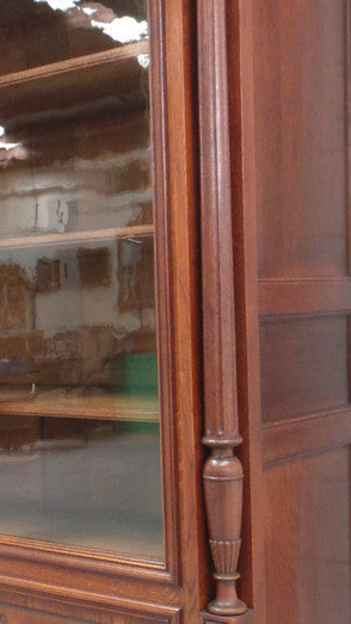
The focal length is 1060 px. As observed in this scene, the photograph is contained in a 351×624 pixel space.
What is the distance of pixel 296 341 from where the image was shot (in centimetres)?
182

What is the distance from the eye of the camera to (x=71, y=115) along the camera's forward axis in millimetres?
1941

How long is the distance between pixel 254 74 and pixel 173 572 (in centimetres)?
79

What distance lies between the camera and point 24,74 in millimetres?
1985

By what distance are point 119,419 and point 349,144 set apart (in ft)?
2.13

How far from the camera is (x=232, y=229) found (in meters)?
1.64

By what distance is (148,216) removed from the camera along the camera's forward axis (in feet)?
5.76

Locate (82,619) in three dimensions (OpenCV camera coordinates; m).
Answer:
(-0.16, 0.54, 1.82)

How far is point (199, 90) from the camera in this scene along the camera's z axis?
5.40 feet

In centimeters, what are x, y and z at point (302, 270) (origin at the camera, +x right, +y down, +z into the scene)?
(21, -7, 184)

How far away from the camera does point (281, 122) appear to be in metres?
1.78

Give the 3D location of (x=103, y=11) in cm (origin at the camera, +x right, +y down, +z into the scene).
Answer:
(-12, -51, 184)

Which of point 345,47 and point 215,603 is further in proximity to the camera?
point 345,47

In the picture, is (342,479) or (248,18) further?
(342,479)

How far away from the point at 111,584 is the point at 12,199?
74 cm

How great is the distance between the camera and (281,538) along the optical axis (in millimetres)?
1749

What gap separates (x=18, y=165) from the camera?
201cm

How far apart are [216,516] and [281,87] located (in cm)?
70

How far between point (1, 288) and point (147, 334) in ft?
1.21

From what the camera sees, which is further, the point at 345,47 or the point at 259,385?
the point at 345,47

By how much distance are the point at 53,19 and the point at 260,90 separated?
1.48ft
